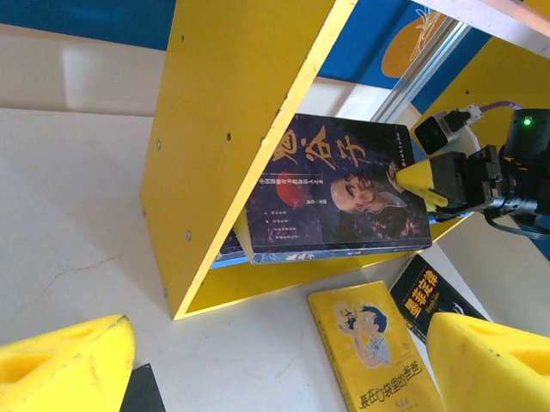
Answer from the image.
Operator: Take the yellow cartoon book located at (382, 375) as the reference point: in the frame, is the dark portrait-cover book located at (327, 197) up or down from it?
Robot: up
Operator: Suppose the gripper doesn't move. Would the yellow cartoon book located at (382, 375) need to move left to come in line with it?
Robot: yes
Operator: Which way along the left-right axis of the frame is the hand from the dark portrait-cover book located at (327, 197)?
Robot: left
